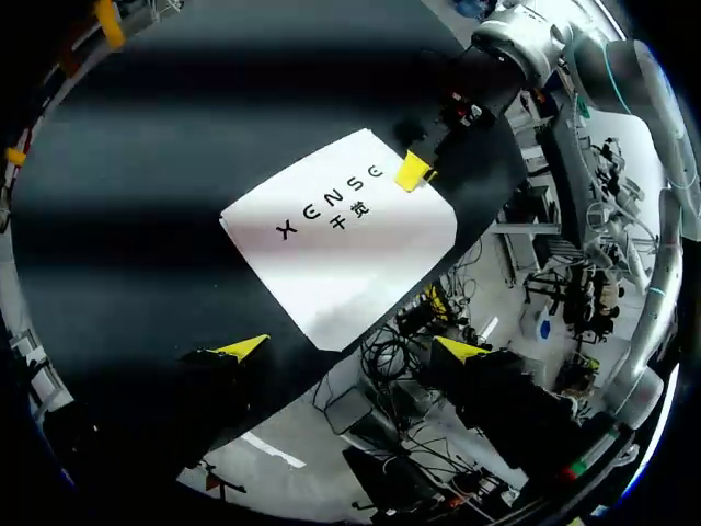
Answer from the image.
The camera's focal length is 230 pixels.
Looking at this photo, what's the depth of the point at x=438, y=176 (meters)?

Its depth is about 0.339 meters.

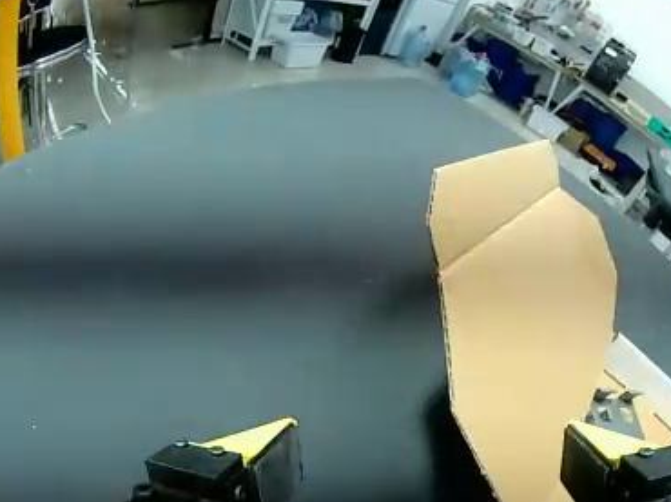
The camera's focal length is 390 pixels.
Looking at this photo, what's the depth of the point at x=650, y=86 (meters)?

Its depth is about 3.054 meters.

